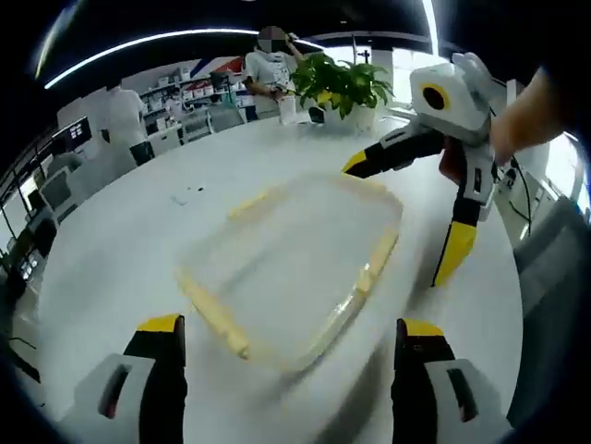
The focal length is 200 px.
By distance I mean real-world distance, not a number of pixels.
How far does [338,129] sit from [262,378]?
0.757 meters

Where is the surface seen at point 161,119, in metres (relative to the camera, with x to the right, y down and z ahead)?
(-3.595, -2.989, 3.832)

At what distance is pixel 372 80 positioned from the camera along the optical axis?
48.1 cm

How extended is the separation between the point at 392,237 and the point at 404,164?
0.128 metres

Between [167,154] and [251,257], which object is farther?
[167,154]

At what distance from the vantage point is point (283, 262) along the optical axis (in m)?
0.209

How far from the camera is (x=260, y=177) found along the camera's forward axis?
379 millimetres

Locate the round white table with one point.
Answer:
(120, 250)

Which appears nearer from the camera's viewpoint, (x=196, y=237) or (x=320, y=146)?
(x=196, y=237)

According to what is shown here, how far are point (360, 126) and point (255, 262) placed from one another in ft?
2.100

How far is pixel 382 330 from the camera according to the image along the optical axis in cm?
13.9

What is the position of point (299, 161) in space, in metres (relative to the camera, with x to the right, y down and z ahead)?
(0.016, -0.156, 0.434)

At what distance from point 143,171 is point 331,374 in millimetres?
801

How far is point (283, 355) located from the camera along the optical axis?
13.1cm

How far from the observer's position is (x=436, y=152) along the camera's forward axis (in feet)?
0.517

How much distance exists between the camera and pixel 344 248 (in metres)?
0.219

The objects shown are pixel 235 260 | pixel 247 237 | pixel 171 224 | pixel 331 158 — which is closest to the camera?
pixel 235 260

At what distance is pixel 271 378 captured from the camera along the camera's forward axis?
0.379 ft
